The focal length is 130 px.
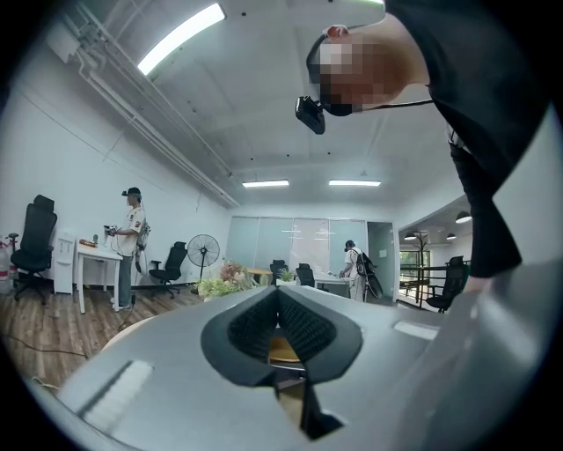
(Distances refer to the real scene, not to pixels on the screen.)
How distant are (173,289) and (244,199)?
367.5cm

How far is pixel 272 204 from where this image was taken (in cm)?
457.8

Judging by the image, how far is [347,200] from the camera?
13.298 feet

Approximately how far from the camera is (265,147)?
325.3 centimetres

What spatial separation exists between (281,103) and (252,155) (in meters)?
1.74

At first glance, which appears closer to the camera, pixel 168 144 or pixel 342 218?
pixel 168 144

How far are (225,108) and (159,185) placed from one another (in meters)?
2.17

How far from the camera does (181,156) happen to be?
2151 millimetres

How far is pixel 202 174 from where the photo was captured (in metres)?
2.81

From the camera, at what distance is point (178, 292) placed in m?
2.37

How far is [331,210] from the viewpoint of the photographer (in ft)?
13.36

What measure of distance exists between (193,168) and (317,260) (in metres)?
3.96

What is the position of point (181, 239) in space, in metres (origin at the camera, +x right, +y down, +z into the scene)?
(-2.478, 0.388, 2.865)

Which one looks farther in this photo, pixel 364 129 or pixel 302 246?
pixel 302 246

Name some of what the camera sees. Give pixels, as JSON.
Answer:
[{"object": "flowers", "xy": [224, 280]}]

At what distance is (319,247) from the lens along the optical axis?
3.83 meters

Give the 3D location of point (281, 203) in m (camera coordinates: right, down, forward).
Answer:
(0.045, -0.682, 4.517)

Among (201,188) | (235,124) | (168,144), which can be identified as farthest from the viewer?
(201,188)
